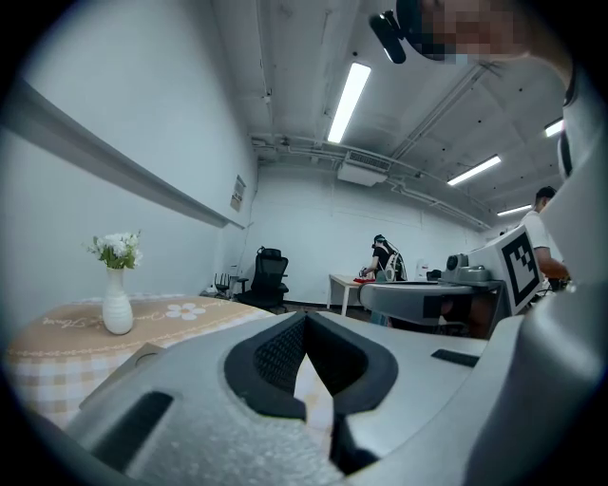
Q: Looking at this photo, what's the depth of the surface at column 395, row 156?
A: 1.39 meters
B: 0.79 meters
C: 2.44 meters
A: C
Q: Report the depth value at the surface at column 288, row 155.
A: 2.80 meters
B: 4.16 meters
A: A
Q: How far back from the lens is the surface at column 275, row 274?
A: 3.14 meters
B: 2.04 meters
A: B
Q: What is the depth value of the surface at column 233, row 244?
A: 2.42 meters
B: 4.08 meters
C: 1.44 meters
D: 0.86 meters
A: A
Q: Tell me whether the surface at column 331, row 301 is closer to the camera than the surface at column 181, row 233.
A: Yes
B: No
A: B
Q: depth of the surface at column 286, row 187
A: 3.06 meters
B: 7.57 meters
C: 4.81 meters
A: A
Q: Q: distance between the surface at column 233, row 244 and the surface at column 275, row 274?
A: 0.49 meters
B: 1.04 meters
A: B
